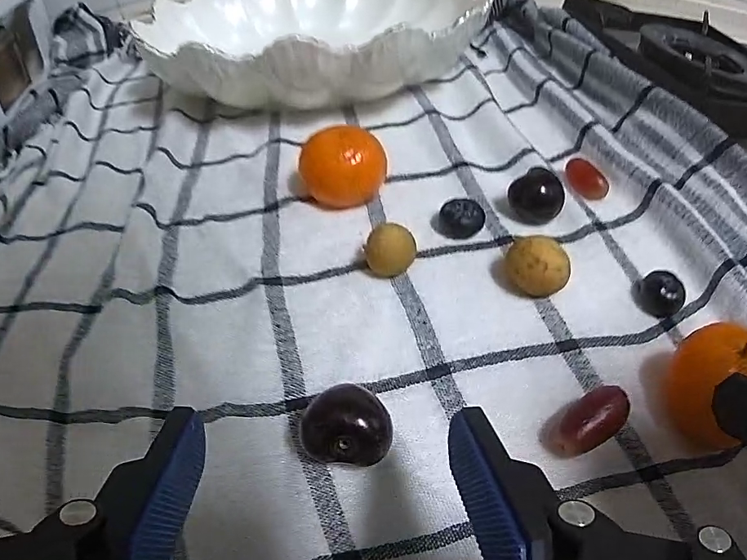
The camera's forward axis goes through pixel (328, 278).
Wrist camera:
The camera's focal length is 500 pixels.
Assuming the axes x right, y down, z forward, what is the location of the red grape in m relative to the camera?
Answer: (0.087, 0.045, 0.145)
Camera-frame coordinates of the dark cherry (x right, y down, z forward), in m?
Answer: (0.007, 0.043, 0.150)
